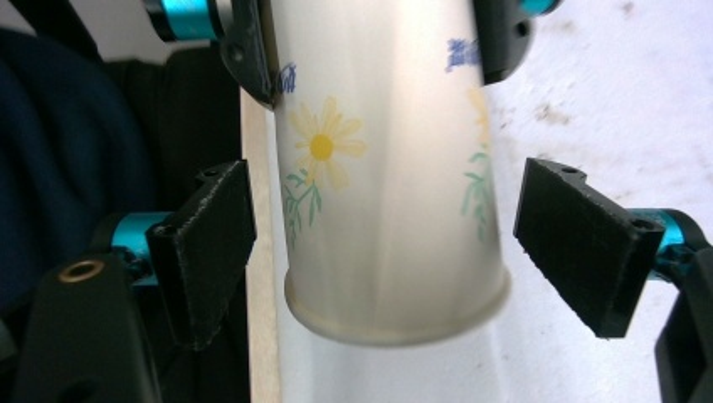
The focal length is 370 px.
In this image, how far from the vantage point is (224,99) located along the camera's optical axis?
341mm

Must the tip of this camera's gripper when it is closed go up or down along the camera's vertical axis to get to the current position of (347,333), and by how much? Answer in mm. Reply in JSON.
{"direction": "down", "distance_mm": 30}

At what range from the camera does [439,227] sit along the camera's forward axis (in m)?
0.097

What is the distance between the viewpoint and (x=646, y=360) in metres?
0.182

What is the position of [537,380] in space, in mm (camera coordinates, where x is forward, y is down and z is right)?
(178, 88, 89)

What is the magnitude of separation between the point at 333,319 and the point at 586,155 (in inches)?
7.74

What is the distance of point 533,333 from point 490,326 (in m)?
0.022

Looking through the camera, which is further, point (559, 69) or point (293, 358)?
point (559, 69)

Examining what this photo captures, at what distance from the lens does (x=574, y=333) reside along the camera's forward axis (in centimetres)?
18.5

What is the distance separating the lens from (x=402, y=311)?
0.096 meters

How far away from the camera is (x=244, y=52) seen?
0.361 ft

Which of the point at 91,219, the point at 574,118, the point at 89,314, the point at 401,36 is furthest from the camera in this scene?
the point at 91,219

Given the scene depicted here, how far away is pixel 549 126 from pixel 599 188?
4.7cm

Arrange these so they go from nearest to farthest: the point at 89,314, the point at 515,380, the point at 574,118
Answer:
the point at 89,314 < the point at 515,380 < the point at 574,118

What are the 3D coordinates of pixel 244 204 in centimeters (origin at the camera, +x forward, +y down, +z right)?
(10.1, 0.1, -3.1)

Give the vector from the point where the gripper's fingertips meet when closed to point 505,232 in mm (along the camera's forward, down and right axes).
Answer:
(90, 11, 74)

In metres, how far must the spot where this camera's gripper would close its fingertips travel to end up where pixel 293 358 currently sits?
0.103

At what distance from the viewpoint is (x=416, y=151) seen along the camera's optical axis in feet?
0.314

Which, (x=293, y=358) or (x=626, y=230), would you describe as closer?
(x=626, y=230)

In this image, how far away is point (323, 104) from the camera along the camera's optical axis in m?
0.099

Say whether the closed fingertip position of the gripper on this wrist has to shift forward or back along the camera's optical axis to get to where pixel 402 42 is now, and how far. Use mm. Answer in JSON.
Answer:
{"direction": "back", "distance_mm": 18}

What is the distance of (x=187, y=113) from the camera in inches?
13.19

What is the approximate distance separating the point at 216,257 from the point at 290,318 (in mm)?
111

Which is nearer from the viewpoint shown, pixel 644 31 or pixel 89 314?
pixel 89 314

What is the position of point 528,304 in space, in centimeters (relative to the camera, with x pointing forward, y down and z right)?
(18.9, 5.4, 9.0)

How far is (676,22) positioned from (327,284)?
320mm
